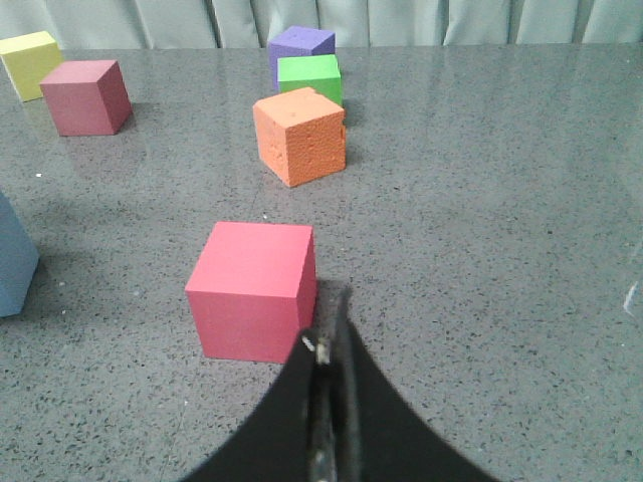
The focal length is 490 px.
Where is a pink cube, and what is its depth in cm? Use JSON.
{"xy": [251, 290], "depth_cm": 26.5}
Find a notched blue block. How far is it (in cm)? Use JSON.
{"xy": [18, 255], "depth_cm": 35.2}
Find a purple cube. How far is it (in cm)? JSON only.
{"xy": [299, 40], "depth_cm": 57.2}
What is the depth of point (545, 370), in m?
0.289
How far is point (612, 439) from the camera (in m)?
0.255
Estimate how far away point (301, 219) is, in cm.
40.9
